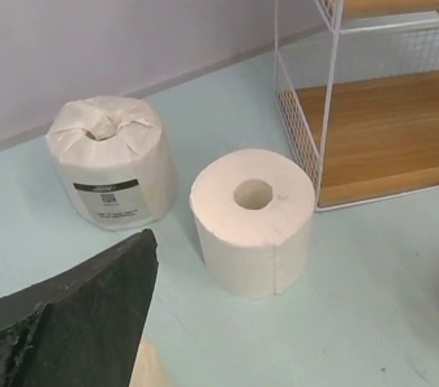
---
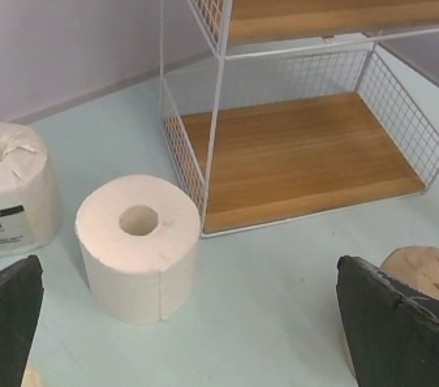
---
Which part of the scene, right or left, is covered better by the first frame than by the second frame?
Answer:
Left.
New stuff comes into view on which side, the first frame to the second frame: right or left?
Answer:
Right.
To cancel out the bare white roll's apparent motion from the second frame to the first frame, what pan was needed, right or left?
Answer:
Right.
